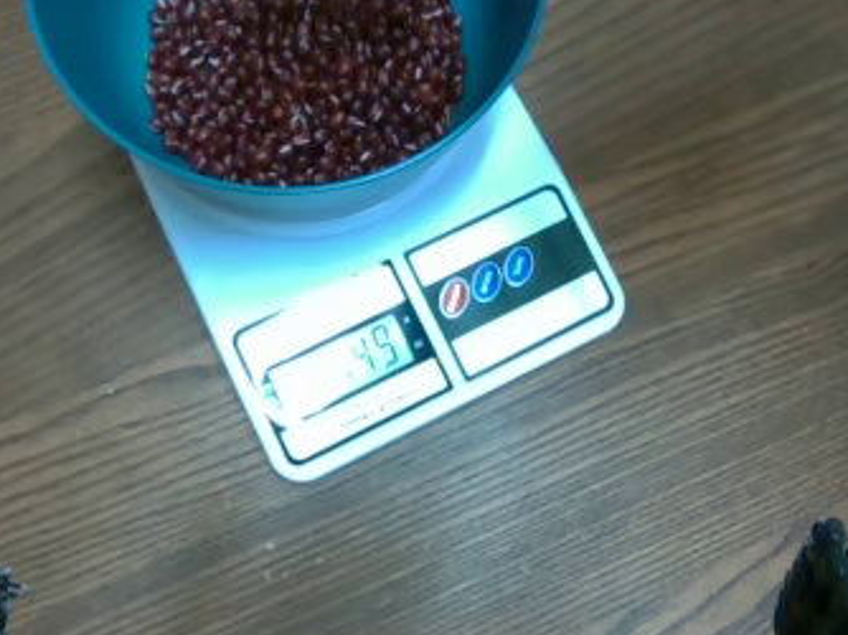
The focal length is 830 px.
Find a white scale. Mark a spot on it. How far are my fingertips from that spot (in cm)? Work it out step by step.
Where the fingertips would meet: at (396, 581), depth ≈ 9.5 cm
White scale: at (382, 311), depth ≈ 31.8 cm
Ahead = object depth − fingertip depth = 31.8 − 9.5 = 22.3 cm
Right of the fingertips ≈ -0.8 cm
Down from the fingertips ≈ -2.5 cm
Straight-line distance = √(ahead² + right² + down²) = √(22.3² + (-0.8)² + (-2.5)²) = 22.5 cm
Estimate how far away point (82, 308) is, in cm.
33.4
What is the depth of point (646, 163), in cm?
35.8
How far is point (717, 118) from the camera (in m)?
0.365
